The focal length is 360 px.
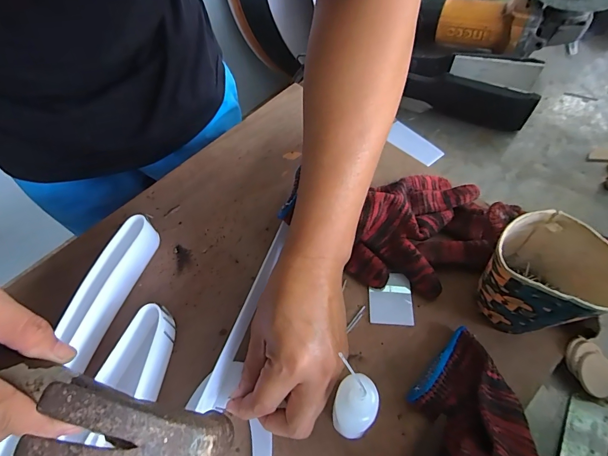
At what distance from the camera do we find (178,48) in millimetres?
418

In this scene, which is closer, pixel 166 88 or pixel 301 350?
pixel 301 350

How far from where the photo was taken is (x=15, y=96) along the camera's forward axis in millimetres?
341

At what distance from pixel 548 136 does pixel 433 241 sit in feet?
0.784

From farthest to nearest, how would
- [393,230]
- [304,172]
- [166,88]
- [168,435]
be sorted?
[166,88] > [393,230] > [304,172] > [168,435]

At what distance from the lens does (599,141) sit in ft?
1.499

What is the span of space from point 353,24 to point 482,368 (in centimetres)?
28.1

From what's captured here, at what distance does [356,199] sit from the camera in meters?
0.302

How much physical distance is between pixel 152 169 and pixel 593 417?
555 millimetres

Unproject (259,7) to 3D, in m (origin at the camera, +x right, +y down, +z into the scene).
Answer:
(-0.143, -0.697, 1.116)

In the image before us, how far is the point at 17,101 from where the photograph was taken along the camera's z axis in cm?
35.3

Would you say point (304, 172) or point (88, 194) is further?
point (88, 194)

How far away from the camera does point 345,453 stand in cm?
29.1

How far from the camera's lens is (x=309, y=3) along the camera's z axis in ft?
3.851

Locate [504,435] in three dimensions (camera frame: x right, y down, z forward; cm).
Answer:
(14.5, 15.1, 27.9)

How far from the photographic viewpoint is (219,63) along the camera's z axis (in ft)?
1.629

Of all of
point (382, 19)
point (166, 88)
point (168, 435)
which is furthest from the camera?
point (166, 88)

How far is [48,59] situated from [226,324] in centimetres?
27.9

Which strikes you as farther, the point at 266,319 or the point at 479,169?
the point at 479,169

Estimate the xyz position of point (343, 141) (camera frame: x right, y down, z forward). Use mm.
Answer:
(29, -67, 280)

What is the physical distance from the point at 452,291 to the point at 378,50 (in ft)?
0.721

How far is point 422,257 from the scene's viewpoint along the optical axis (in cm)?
34.7

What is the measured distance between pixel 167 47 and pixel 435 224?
1.176 ft
